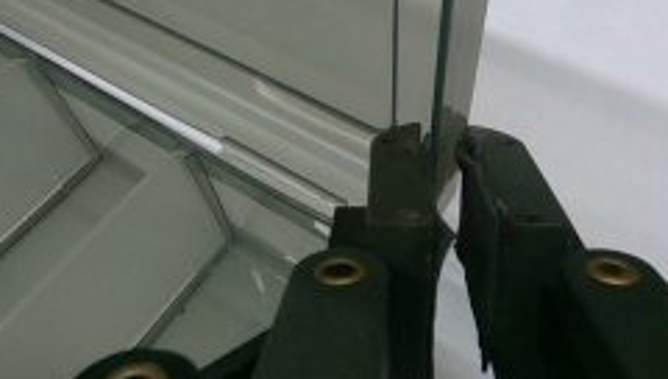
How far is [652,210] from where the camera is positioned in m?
0.153

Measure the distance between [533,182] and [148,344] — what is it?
10.1cm

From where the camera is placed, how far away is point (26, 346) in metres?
0.112

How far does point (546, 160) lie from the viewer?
0.538 ft

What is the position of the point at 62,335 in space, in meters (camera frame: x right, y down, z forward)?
(-0.050, 0.027, 0.119)

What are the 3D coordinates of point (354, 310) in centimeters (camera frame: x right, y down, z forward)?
(0.2, 1.3, 6.5)

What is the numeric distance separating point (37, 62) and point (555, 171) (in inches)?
5.20

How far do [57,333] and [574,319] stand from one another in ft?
0.305

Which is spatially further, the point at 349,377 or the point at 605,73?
the point at 605,73

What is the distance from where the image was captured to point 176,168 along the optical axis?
4.88 inches

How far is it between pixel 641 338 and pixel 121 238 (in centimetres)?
9.4

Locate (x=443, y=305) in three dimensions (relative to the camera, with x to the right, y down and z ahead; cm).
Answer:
(2.5, 2.6, 13.8)

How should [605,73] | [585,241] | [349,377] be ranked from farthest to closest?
1. [605,73]
2. [585,241]
3. [349,377]

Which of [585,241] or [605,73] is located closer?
[585,241]

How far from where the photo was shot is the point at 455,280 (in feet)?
0.469

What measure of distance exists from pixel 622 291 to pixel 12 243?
149mm

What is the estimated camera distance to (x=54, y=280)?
0.363 ft

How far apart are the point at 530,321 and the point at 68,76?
11.3cm

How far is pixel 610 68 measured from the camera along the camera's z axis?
0.588 feet

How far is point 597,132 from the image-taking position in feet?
0.550

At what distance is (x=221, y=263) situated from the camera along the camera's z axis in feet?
0.506

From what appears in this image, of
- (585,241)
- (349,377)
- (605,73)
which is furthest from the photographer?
(605,73)
